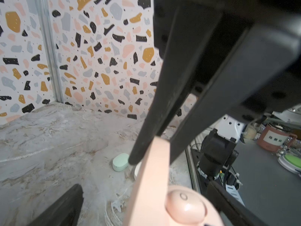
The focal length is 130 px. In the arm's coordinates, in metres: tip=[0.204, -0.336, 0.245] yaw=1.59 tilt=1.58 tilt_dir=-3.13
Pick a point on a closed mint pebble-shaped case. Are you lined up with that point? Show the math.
Closed mint pebble-shaped case: pixel (121, 162)
Where the gripper would land, going straight down: (143, 192)
Error right in the image ~ -0.042 m
Error up in the image ~ 0.229 m
Image right, in the arm's axes = (cos(yaw), sin(yaw)) = (cos(1.59), sin(1.59)) = (-0.019, 1.000)
Image up, in the arm's axes = (-sin(yaw), cos(yaw)) = (-1.000, -0.019)
Move = error right * image right + error up * image up = -0.042 * (-0.019, 1.000) + 0.229 * (-1.000, -0.019) = (-0.228, -0.046) m
Goal = tip + move = (0.204, -0.336) + (-0.228, -0.046) = (-0.024, -0.382) m
Distance to move = sqrt((-0.228)**2 + (-0.046)**2) = 0.233 m
Lined up (within 0.02 m)? 0.233 >= 0.02, so no
